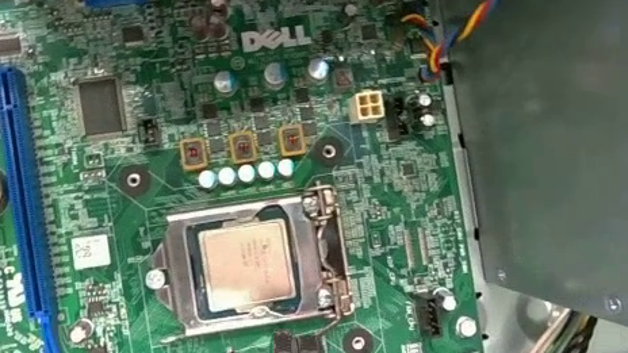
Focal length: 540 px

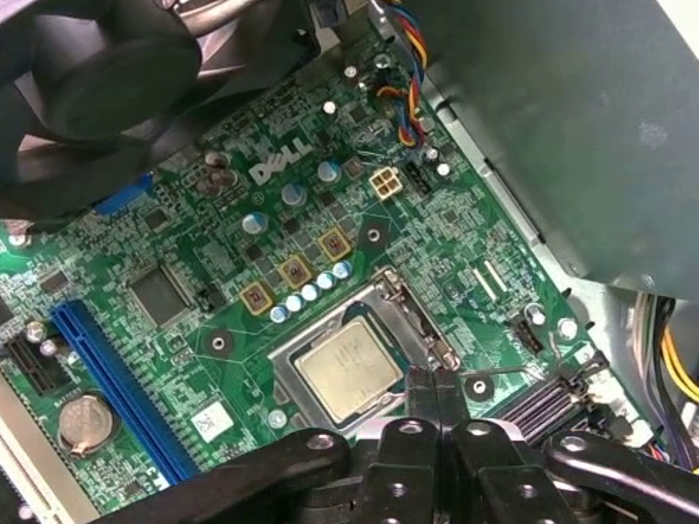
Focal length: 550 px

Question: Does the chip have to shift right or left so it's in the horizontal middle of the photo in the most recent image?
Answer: right

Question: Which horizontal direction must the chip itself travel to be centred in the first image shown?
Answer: right

